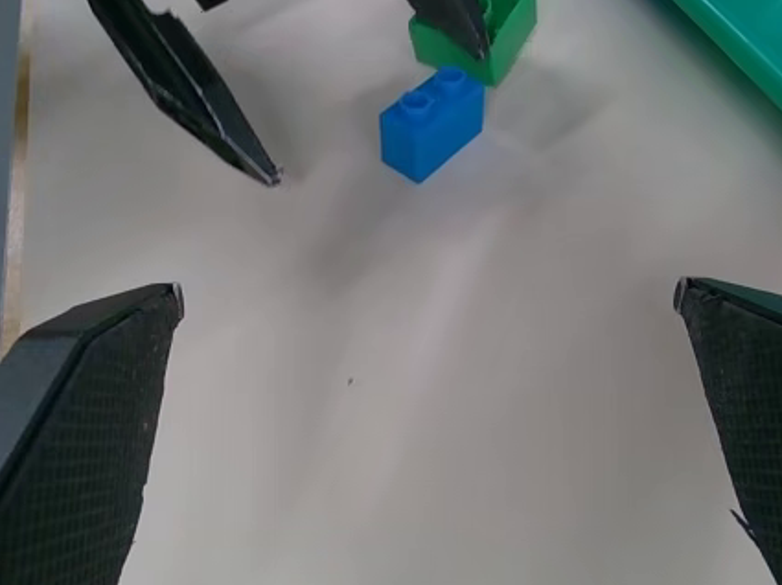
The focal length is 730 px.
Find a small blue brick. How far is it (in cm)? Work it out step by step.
Position in the image: (435, 118)
Opposite edges: (384, 162), (477, 83)
Apparent span = √((477 − 384)² + (162 − 83)²) = 122 px
True span ≈ 3.7 cm
Depth = focal length × true span ÷ apparent span = 730 × 3.7 ÷ 122 = 22.1 cm
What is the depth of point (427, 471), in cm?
16.8
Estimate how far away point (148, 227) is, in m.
0.224
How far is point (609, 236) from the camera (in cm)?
21.1
